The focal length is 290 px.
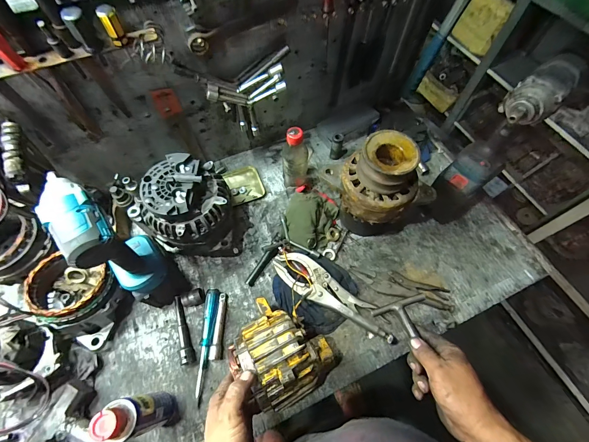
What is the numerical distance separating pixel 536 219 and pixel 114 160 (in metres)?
1.721

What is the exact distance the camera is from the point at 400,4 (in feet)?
1.826

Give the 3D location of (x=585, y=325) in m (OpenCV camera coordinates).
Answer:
(1.196, 0.431, 1.182)

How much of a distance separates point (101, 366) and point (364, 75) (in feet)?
2.681

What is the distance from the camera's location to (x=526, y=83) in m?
0.405

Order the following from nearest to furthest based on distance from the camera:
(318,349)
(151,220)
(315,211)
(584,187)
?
(318,349)
(151,220)
(315,211)
(584,187)

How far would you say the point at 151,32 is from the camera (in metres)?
0.414

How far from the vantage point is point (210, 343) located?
0.537 m

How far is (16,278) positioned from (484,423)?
0.792m

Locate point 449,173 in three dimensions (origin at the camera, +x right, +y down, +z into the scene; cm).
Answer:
(30.8, -9.4, 57.1)

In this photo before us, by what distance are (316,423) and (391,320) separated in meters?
0.874

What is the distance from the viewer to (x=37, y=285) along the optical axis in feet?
1.667

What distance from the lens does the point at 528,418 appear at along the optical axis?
1.349 m

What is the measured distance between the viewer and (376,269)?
24.27 inches

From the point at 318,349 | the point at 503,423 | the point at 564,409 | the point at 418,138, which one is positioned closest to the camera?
the point at 503,423

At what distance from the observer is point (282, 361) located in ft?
1.377

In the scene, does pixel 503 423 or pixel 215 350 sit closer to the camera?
pixel 503 423

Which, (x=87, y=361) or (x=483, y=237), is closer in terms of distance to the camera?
(x=87, y=361)

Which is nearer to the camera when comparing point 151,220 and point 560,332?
point 151,220

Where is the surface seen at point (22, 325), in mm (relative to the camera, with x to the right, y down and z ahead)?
(-459, 177, 486)

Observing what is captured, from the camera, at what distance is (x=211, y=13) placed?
0.442 metres

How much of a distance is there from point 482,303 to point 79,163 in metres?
0.859

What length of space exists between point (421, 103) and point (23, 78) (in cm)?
167.5
